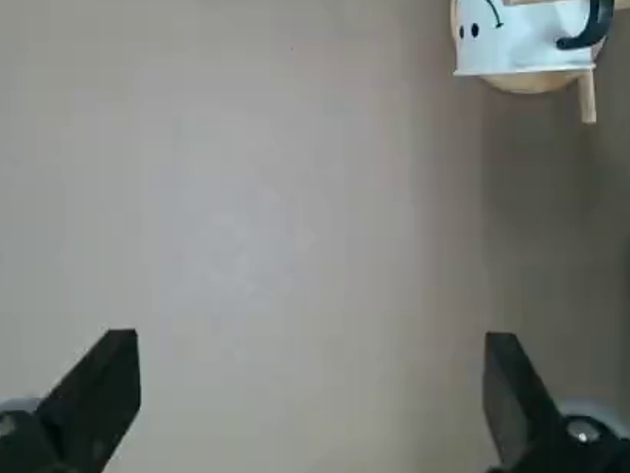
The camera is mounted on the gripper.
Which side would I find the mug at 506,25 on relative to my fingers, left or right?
Right

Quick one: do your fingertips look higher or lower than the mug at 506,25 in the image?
Lower

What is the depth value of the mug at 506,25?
34.4 cm

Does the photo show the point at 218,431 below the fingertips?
Yes

